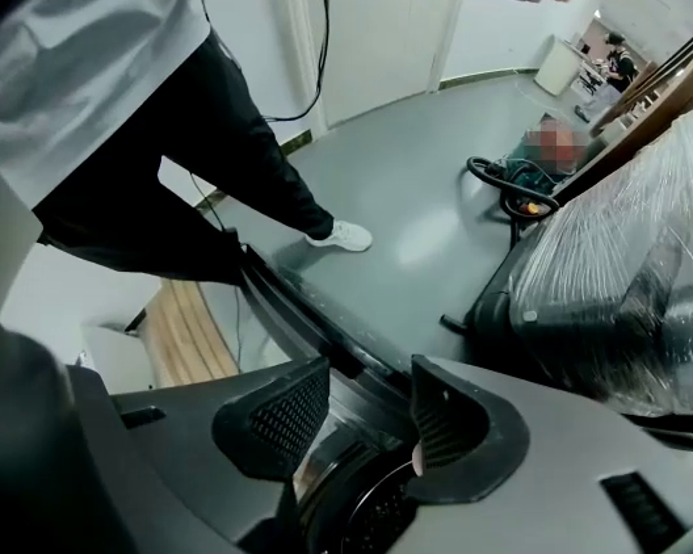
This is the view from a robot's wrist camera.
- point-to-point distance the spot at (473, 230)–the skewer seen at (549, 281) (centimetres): Can't see any skewer
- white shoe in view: YES
